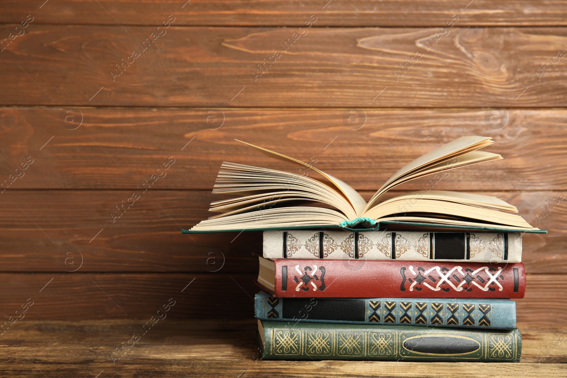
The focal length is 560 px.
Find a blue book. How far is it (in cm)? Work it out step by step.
Location: (390, 311)
Edges: (254, 307), (515, 314)
Apparent size = sqrt((515 - 254)^2 + (314 - 307)^2) = 261 px
Physical size ≈ 20.2 cm
Distance = focal length * physical size / apparent size = 560 * 20.2 / 261 = 43.3 cm
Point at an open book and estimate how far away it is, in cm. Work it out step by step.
Location: (349, 207)
Edges: (185, 232), (514, 207)
Apparent size = sqrt((514 - 185)^2 + (232 - 207)^2) = 330 px
Physical size ≈ 26.0 cm
Distance = focal length * physical size / apparent size = 560 * 26.0 / 330 = 44.1 cm
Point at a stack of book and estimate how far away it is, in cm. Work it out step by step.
Location: (380, 263)
Edges: (185, 232), (525, 286)
Apparent size = sqrt((525 - 185)^2 + (286 - 232)^2) = 344 px
Physical size ≈ 26.8 cm
Distance = focal length * physical size / apparent size = 560 * 26.8 / 344 = 43.6 cm
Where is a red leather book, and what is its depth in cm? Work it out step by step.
Location: (389, 278)
Edges: (258, 276), (523, 281)
Apparent size = sqrt((523 - 258)^2 + (281 - 276)^2) = 265 px
Physical size ≈ 20.6 cm
Distance = focal length * physical size / apparent size = 560 * 20.6 / 265 = 43.5 cm
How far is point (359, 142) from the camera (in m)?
0.562
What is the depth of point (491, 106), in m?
0.561
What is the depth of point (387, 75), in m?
0.561
